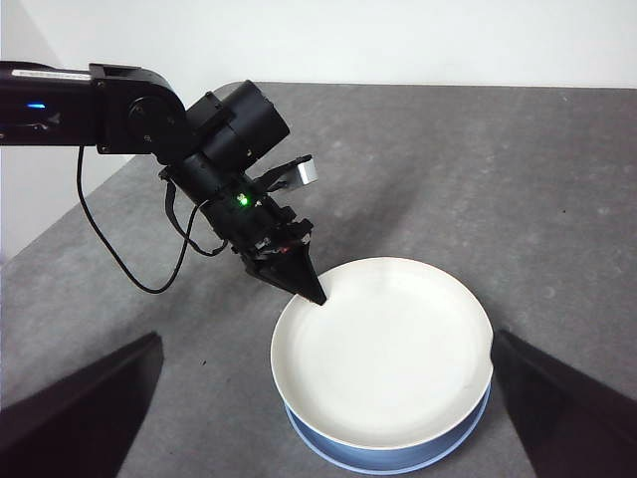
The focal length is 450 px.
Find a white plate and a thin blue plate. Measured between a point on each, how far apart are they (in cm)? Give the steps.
White plate: at (381, 367), depth ~ 42.2 cm
Thin blue plate: at (361, 460), depth ~ 37.3 cm
Difference in the image plane ~ 6.6 cm
Depth difference = 42.2 - 37.3 = 4.9 cm
Total distance = sqrt(difference in the image plane**2 + depth difference**2) = sqrt(6.6**2 + 4.9**2) = 8.2 cm
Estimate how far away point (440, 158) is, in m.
0.67
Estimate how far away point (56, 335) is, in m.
0.60
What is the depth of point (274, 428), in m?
0.44
